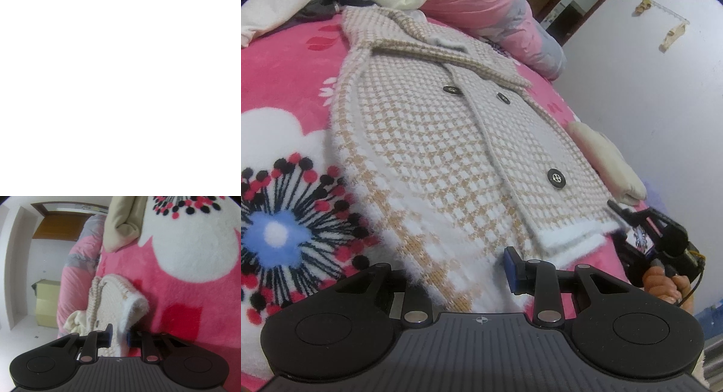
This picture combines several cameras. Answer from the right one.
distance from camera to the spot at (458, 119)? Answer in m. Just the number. 0.235
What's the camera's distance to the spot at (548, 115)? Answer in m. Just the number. 0.467
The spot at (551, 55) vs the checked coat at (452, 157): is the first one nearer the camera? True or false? false
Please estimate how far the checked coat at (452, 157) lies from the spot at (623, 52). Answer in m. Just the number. 1.835
